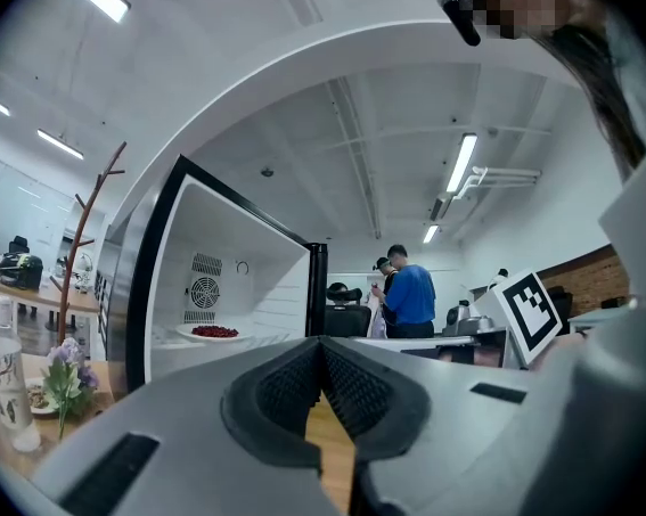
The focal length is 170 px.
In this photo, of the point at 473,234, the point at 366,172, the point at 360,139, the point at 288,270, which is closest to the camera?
the point at 288,270

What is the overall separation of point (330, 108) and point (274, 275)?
245.3 cm

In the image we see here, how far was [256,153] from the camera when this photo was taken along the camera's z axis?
2510 millimetres

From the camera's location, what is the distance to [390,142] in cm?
234.4

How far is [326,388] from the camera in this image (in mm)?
97

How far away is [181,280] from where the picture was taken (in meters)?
0.330

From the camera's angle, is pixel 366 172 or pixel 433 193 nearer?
pixel 366 172

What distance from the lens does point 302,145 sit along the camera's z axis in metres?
2.445

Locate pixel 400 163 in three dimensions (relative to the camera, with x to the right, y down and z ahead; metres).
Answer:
(1.403, -1.690, 2.727)

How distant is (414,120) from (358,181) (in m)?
1.526

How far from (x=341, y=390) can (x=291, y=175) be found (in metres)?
3.467

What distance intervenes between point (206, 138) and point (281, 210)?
322.6cm

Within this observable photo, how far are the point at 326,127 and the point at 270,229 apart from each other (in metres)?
2.563

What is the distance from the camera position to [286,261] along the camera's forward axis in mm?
509

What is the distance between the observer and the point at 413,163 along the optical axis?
2.675m

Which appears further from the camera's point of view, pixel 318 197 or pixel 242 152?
pixel 318 197

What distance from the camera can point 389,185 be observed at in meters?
3.294

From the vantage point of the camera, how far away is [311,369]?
94 mm

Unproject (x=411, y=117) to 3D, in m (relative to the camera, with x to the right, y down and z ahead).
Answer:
(1.237, -1.905, 1.822)

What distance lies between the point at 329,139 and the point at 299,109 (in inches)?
25.88

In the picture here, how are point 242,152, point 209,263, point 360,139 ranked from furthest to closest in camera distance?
1. point 242,152
2. point 360,139
3. point 209,263

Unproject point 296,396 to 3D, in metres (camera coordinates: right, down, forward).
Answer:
(-0.014, 0.078, 0.080)

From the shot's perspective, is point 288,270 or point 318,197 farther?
point 318,197
